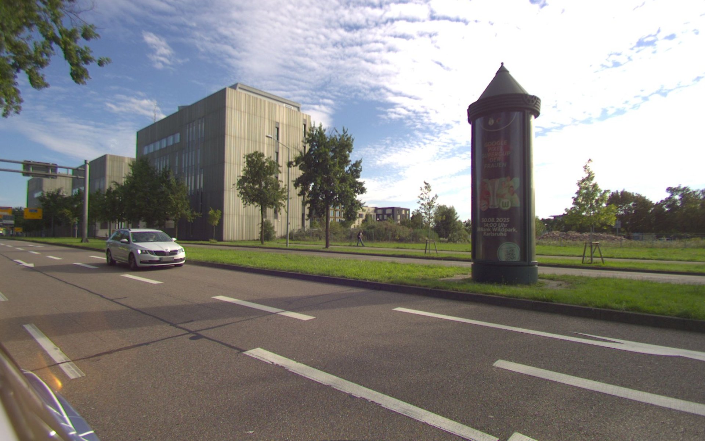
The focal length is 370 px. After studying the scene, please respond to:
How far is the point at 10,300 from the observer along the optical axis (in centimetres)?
775

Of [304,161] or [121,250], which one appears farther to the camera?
[304,161]

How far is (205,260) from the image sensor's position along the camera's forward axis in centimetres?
1480

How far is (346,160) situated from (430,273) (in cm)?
2283

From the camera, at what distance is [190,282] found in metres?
10.1

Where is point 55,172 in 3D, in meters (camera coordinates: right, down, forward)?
(-24.27, -3.78, 30.49)

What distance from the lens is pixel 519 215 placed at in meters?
8.44

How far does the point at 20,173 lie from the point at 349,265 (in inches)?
1219

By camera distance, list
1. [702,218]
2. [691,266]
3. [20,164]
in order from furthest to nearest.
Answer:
[702,218]
[20,164]
[691,266]

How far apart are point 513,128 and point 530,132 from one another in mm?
412

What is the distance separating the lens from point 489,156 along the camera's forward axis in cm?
878

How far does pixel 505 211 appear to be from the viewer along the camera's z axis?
8.50 m

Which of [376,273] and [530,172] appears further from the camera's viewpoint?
[376,273]

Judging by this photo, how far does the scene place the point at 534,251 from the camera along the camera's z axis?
847 cm

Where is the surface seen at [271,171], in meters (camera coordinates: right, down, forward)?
(-7.54, -4.57, 36.42)

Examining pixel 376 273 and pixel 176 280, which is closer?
pixel 376 273

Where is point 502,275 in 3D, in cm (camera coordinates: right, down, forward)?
(355, 126, 838)

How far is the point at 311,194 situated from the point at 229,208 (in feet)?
94.0

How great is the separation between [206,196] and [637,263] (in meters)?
56.1

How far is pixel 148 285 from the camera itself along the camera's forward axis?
9497 mm

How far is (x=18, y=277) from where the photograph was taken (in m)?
11.5

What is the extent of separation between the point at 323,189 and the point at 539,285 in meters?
22.6

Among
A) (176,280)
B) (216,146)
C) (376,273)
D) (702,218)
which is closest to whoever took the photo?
(376,273)
